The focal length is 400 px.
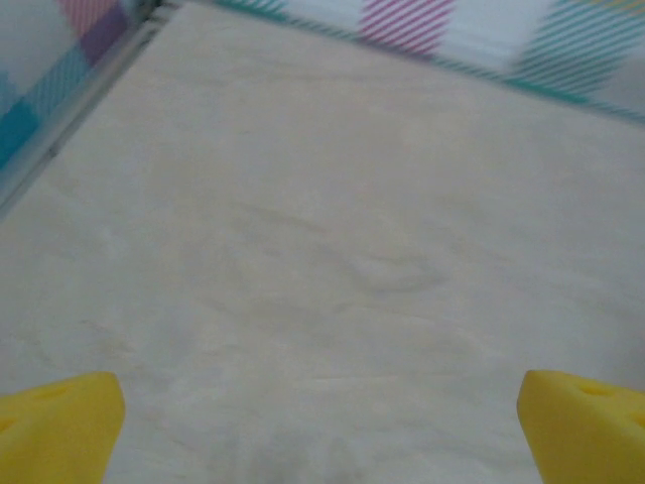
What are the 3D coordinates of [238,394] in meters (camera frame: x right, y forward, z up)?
(-0.049, 0.245, -0.094)

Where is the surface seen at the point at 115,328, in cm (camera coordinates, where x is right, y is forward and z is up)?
(-13.2, 25.7, -5.5)

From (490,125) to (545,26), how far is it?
4.48 inches

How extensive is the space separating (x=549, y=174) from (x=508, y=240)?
91mm

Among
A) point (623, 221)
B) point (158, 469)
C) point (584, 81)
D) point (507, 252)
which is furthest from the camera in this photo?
point (584, 81)

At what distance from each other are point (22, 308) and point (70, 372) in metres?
0.058

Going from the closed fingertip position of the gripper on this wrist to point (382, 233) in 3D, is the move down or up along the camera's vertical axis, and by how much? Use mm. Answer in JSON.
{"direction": "up", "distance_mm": 43}

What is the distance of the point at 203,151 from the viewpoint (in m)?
0.332

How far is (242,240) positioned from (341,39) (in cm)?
26.1

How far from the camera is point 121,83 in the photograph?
0.362 meters

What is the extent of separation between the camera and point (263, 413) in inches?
9.48

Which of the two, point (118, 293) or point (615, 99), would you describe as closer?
point (118, 293)

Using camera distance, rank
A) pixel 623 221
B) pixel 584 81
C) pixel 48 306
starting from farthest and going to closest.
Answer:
pixel 584 81 > pixel 623 221 > pixel 48 306

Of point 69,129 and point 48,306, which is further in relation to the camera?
point 69,129

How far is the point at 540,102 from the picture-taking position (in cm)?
40.2

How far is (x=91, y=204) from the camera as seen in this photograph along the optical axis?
11.78 inches

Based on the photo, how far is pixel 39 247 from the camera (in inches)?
10.98

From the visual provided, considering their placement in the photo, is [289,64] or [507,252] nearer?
[507,252]

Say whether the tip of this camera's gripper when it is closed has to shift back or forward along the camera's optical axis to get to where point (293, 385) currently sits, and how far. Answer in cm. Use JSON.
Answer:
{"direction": "forward", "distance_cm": 15.7}

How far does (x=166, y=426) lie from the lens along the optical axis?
23.3 centimetres

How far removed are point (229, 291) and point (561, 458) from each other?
226 millimetres

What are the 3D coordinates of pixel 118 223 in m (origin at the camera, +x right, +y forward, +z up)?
(-0.148, 0.293, 0.015)

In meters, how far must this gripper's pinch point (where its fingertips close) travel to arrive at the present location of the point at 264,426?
0.167

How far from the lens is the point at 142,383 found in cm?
24.3

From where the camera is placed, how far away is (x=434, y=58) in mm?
440

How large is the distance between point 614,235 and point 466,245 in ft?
0.439

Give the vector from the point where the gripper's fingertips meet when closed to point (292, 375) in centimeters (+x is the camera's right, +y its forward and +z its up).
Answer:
(-1.6, 16.0, -4.9)
